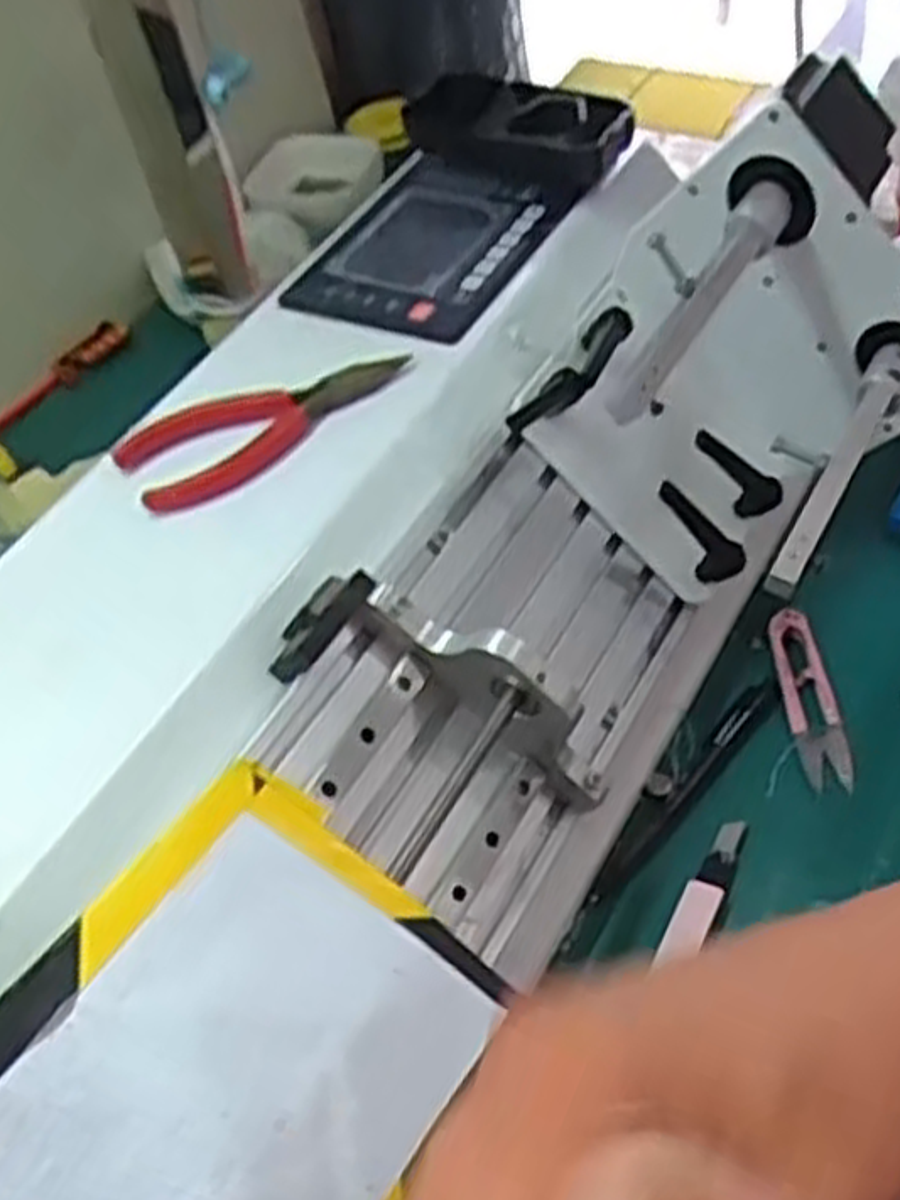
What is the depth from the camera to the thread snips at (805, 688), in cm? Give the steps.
Opposite edges: (778, 609), (823, 789)
Actual size parallel to the image plane ≈ 8.3 cm
Size in pixels = √((823 - 778)² + (789 - 609)²) = 186 px
Focal length ≈ 1210 px
Depth = focal length × actual size / size in pixels = 1210 × 8.3 / 186 = 54.0 cm
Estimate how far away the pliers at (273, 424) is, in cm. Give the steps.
Opposite edges: (125, 474), (410, 357)
Actual size parallel to the image plane ≈ 12.4 cm
Size in pixels = √((410 - 125)² + (474 - 357)²) = 308 px
Depth = focal length × actual size / size in pixels = 1210 × 12.4 / 308 = 48.7 cm
